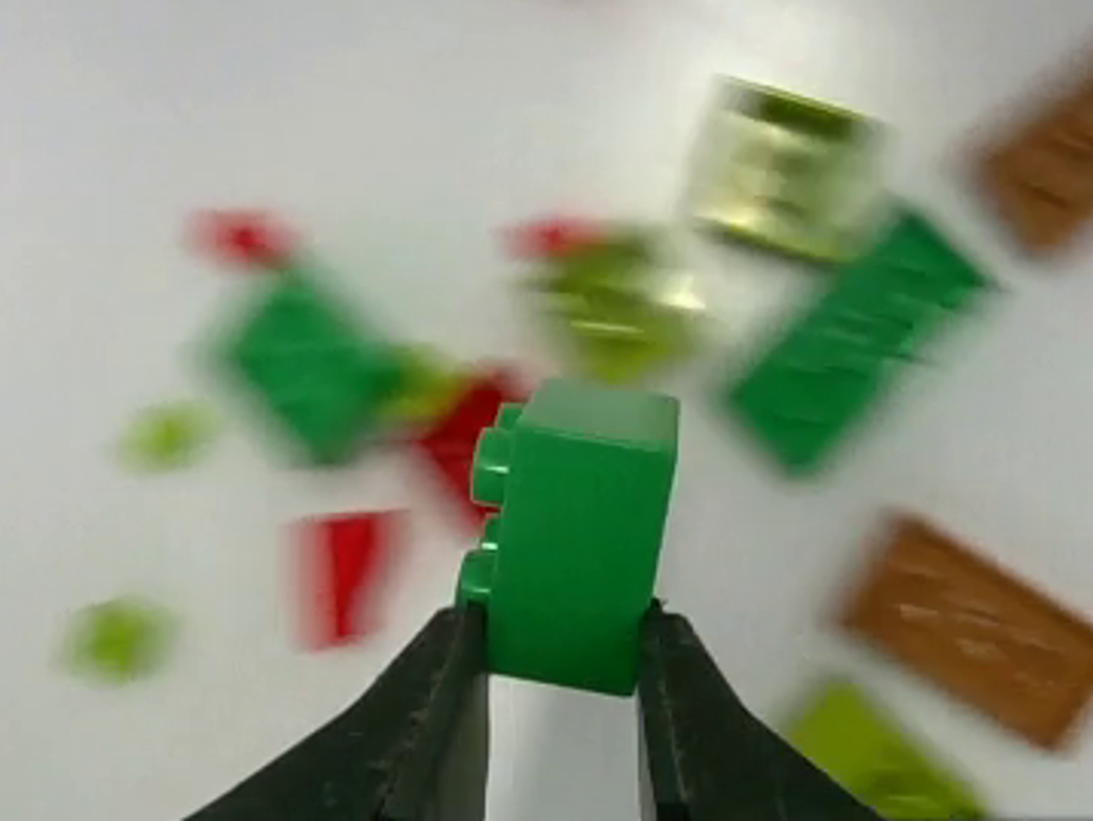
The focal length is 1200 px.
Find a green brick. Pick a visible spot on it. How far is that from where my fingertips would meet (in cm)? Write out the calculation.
Where the fingertips would meet: pixel (564, 638), depth ≈ 14.9 cm
Green brick: pixel (575, 538), depth ≈ 14.3 cm
Forward = object depth − fingertip depth = 14.3 − 14.9 = -0.6 cm
Right of the fingertips ≈ 0.2 cm
Down from the fingertips ≈ -1.3 cm
Distance = √(forward² + right² + down²) = √((-0.6)² + 0.2² + (-1.3)²) = 1.4 cm
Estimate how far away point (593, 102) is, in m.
0.292
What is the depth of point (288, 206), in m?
0.304
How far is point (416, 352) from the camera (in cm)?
30.3
